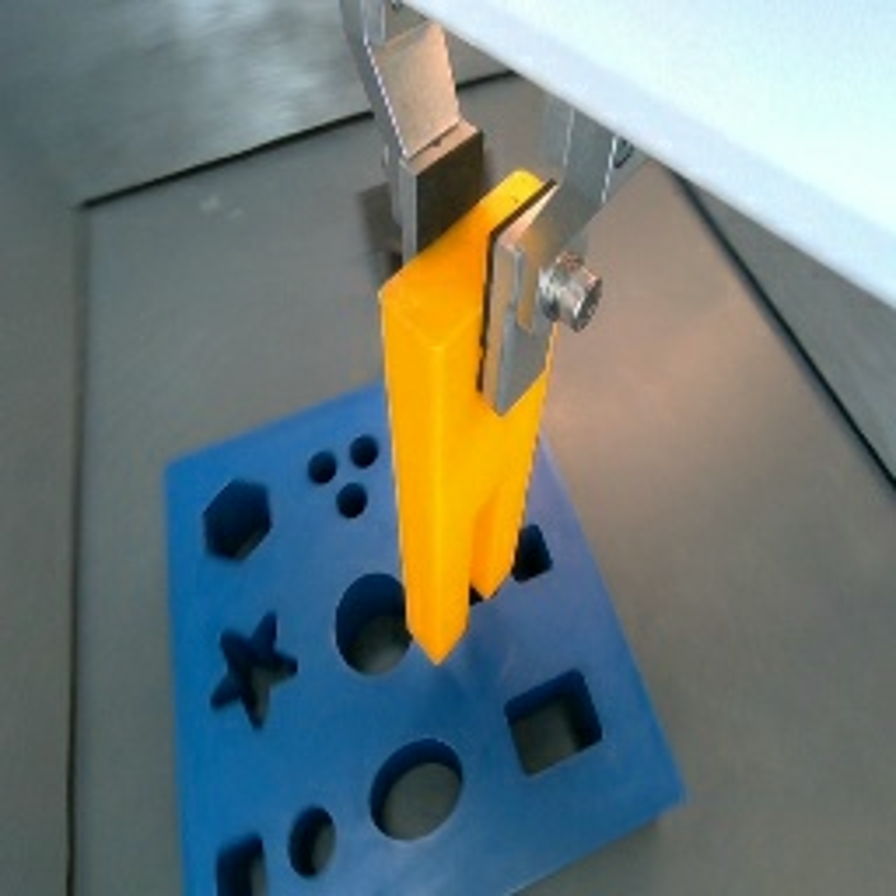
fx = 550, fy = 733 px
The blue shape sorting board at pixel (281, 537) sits 0.318 m from the camera.
